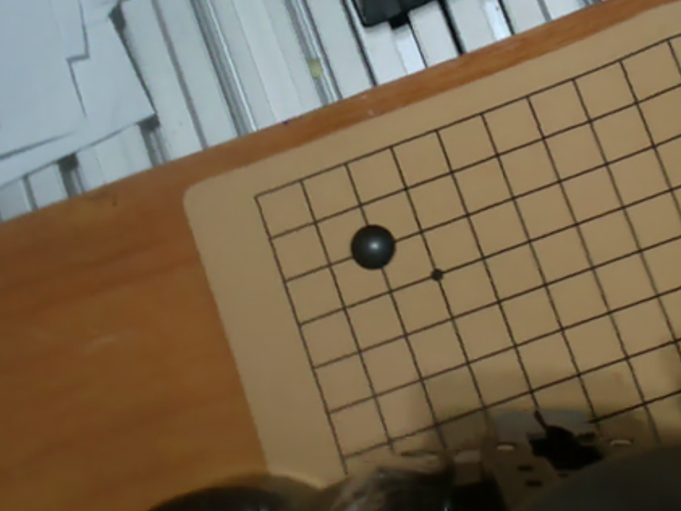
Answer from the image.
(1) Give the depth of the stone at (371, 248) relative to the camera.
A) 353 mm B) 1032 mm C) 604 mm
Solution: A) 353 mm
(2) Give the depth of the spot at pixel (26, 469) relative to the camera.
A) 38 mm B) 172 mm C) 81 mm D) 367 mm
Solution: D) 367 mm
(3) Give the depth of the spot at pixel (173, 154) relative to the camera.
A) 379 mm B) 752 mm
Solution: A) 379 mm
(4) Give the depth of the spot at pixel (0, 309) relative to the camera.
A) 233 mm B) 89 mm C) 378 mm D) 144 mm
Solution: C) 378 mm
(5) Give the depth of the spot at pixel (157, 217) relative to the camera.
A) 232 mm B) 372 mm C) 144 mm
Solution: B) 372 mm
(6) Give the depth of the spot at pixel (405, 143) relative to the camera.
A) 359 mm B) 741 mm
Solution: A) 359 mm
